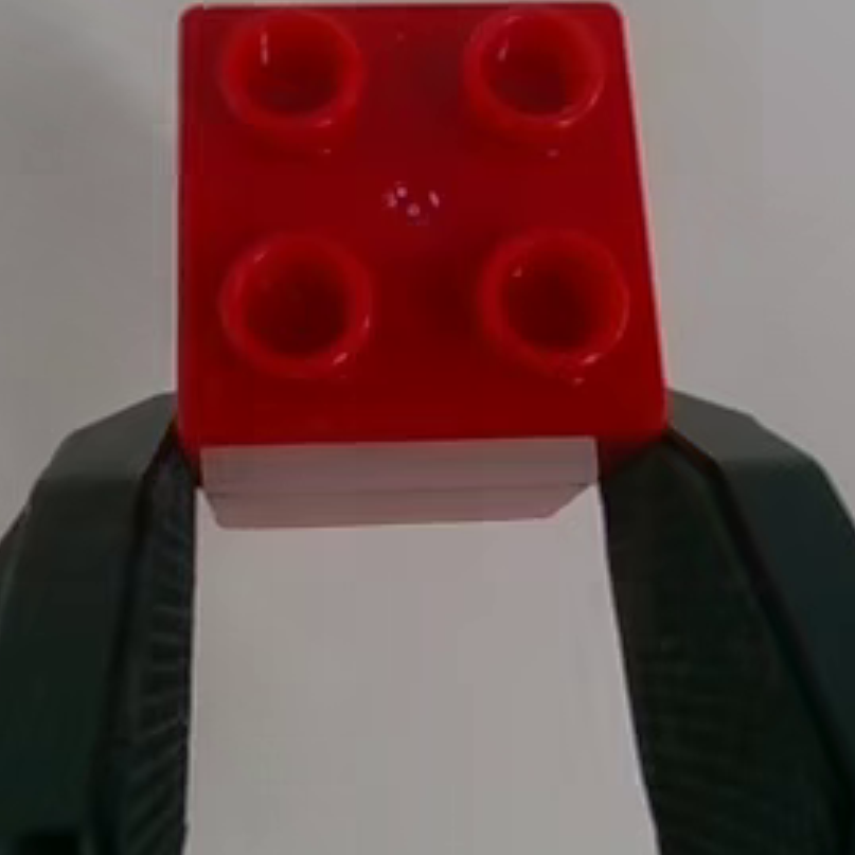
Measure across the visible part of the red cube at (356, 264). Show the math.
Actual size ≈ 3.2 cm
Endpoints: (181, 266), (654, 261)
Size in pixels = √((654 − 181)² + (266 − 261)²) = 473 px
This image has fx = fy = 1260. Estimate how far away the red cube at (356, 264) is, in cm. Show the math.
Distance from the camera = focal length × actual size ÷ size in pixels = 1260 × 3.2 ÷ 473 = 8.5 cm
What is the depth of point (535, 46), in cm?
8.9
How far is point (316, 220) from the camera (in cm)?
8.5
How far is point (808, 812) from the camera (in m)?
0.061
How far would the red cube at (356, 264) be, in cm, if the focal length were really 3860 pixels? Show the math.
Distance from the camera = focal length × actual size ÷ size in pixels = 3860 × 3.2 ÷ 473 = 26.1 cm
